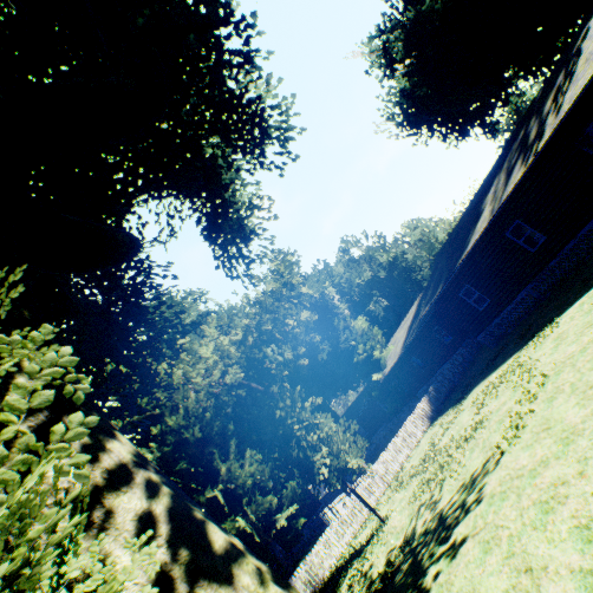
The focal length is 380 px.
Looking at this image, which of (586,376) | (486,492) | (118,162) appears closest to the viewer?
(586,376)

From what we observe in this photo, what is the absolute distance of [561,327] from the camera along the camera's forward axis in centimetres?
1222

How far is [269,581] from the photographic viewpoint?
4.60m

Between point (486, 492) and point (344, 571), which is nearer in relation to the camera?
point (486, 492)

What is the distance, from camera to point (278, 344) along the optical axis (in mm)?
38160

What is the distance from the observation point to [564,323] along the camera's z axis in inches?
487

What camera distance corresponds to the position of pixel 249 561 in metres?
4.73

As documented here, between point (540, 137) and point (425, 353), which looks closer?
point (540, 137)

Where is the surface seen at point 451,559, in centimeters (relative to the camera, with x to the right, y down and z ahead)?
(323, 542, 765)

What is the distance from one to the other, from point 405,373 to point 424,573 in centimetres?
2885

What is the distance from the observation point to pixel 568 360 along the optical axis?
31.0 ft

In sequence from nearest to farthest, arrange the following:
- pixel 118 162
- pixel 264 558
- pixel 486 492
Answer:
pixel 486 492 → pixel 118 162 → pixel 264 558

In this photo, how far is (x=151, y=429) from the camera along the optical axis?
3417 centimetres

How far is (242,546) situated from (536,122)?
771 inches

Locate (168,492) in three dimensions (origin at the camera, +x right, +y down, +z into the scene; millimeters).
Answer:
(-1643, 2550, 5160)

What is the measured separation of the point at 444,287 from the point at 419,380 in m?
16.8

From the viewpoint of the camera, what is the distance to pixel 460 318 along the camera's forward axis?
75.4 ft

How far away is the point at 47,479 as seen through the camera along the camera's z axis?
189 inches

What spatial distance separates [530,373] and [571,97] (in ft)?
33.8

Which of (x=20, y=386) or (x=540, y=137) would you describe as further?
(x=540, y=137)

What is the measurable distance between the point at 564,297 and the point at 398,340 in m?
22.5

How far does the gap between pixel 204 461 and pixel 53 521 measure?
33.5m

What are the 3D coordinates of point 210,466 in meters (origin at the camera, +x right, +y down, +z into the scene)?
(-6.87, 13.93, 32.14)
